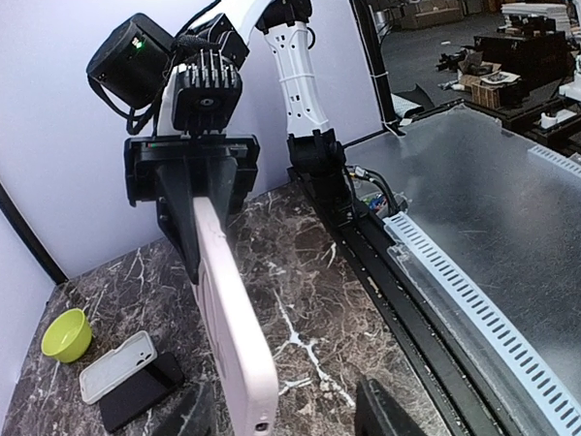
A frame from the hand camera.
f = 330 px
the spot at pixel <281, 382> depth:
36 centimeters.
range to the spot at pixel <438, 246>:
45 centimeters.
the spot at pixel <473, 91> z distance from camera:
266 centimeters.
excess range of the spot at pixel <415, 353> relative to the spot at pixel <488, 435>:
11 centimeters.
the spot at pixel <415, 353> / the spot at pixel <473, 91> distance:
312 centimeters.
